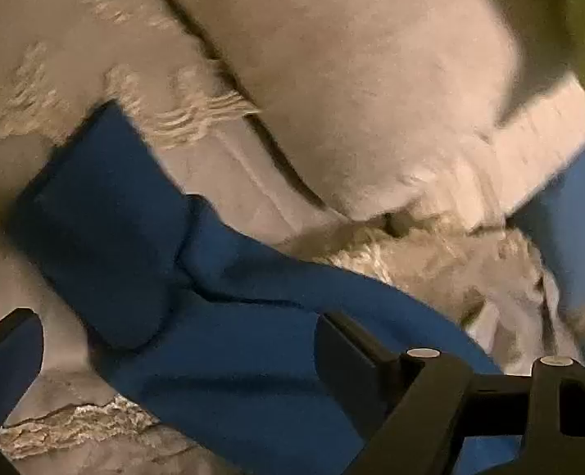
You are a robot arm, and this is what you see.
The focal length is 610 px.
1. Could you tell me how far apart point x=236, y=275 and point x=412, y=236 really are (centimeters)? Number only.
15.3
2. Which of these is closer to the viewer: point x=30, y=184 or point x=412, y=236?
point x=30, y=184
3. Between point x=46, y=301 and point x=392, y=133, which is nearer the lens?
point x=46, y=301
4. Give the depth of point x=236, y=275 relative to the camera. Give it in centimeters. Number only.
24.2
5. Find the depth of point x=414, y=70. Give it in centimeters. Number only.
26.5
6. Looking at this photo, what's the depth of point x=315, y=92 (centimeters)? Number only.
28.2
